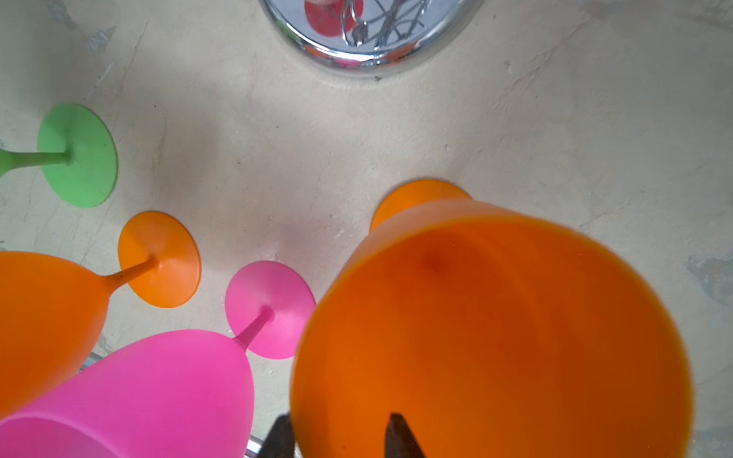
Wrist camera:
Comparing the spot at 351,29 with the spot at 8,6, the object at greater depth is the spot at 8,6.
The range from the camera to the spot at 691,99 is 211 millimetres.
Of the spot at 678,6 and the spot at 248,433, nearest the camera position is the spot at 248,433.
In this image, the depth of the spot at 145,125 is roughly 259 millimetres.
